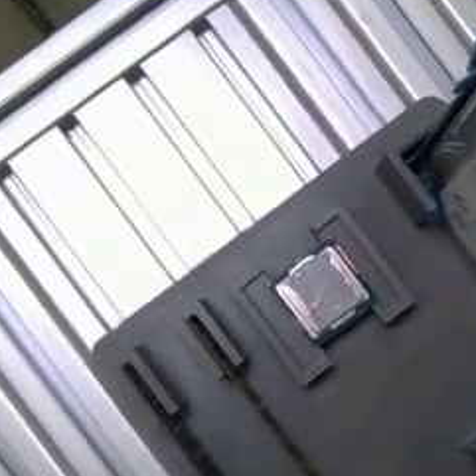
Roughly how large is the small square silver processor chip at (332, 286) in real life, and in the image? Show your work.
Physical size ≈ 3.4 cm
Edges: (292, 313), (355, 271)
Size in pixels = sqrt((355 - 292)^2 + (313 - 271)^2) = 76 px
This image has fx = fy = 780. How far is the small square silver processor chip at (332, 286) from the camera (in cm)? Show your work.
Depth = focal length * physical size / size in pixels = 780 * 3.4 / 76 = 34.9 cm
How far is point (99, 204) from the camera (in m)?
0.372
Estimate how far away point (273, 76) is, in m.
0.374
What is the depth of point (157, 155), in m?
0.373
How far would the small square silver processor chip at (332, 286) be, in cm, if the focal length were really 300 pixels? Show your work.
Depth = focal length * physical size / size in pixels = 300 * 3.4 / 76 = 13.4 cm
